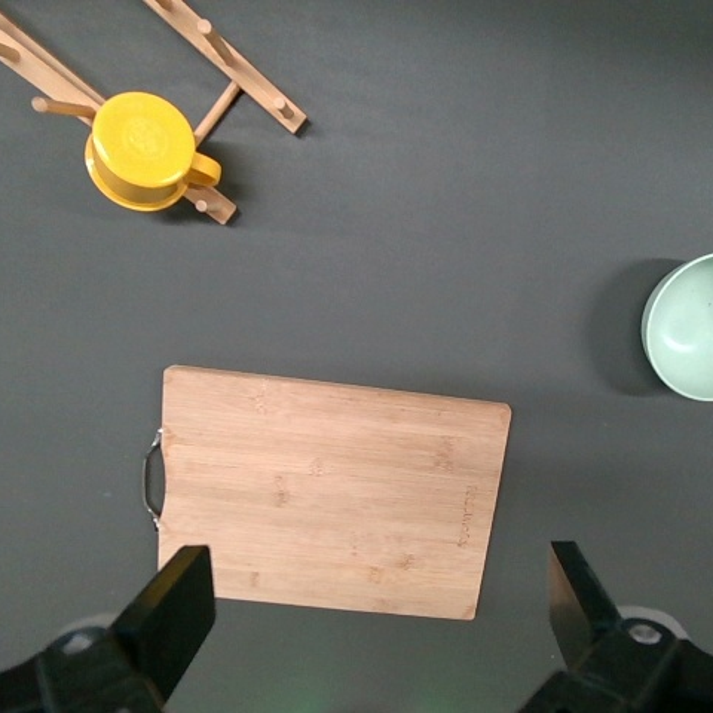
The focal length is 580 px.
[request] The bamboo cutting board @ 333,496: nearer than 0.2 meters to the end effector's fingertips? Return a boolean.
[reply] false
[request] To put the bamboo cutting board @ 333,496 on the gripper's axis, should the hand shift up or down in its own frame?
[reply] down
